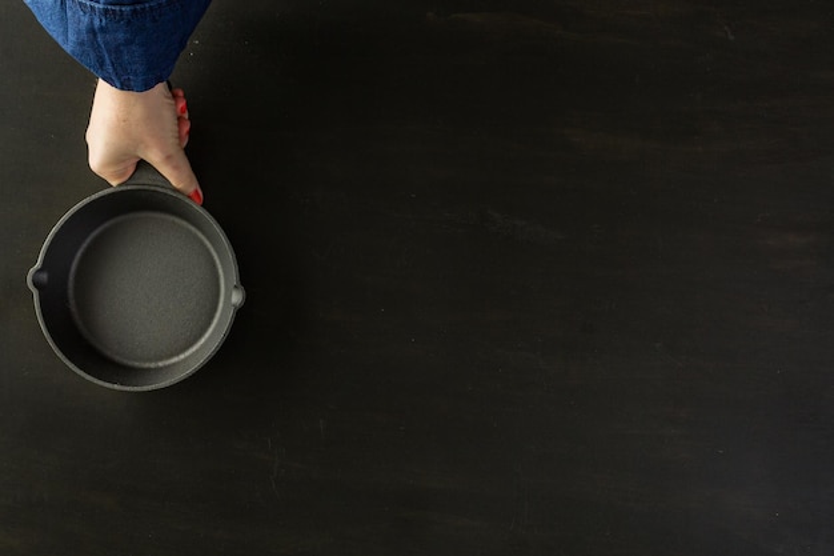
i need the depth for the spot at (764,467)
Roughly is fine.

0.93 m.

Does the cast iron pan at (137,286) sit beyond the 0.7 m mark from the camera?

Yes.

Under 0.4 m from the camera, the spot at (613,476)?

No.

what is distance of the spot at (184,415) to the camera
Roughly is fine.

0.93 m.

What's the distance from my viewpoint to the spot at (501,194)? Roughly is fine.

0.95 m.

